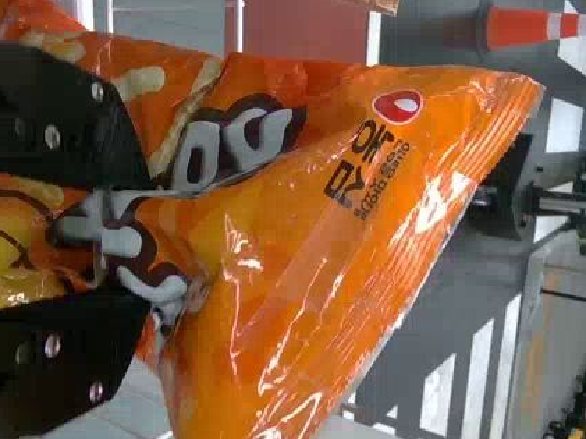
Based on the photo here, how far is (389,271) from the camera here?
0.154 m

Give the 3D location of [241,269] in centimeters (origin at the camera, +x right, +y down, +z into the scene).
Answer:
(-1.3, 1.3, 14.2)

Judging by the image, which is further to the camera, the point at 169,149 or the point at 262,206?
the point at 169,149

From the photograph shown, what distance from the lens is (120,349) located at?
0.145 meters

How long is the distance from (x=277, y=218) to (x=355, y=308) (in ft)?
0.110

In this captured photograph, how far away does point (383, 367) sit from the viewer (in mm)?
2944

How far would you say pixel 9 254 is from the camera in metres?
0.161

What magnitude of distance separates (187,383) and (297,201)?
56 mm

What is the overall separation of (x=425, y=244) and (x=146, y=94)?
0.106 metres

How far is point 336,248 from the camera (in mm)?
147

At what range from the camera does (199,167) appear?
179 mm

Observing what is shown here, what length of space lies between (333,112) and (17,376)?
0.106 meters

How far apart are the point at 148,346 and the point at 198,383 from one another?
2.6 centimetres

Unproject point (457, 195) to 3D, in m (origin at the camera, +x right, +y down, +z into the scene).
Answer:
(0.049, -0.007, 0.160)

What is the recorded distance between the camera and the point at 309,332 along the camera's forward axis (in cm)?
14.6

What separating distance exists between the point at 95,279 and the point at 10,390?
0.141 ft

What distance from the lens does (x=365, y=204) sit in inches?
5.86

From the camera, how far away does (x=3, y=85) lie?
12.3 cm

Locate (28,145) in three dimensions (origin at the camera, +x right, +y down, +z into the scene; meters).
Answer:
(-0.060, -0.017, 0.130)

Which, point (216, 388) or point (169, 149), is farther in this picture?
point (169, 149)
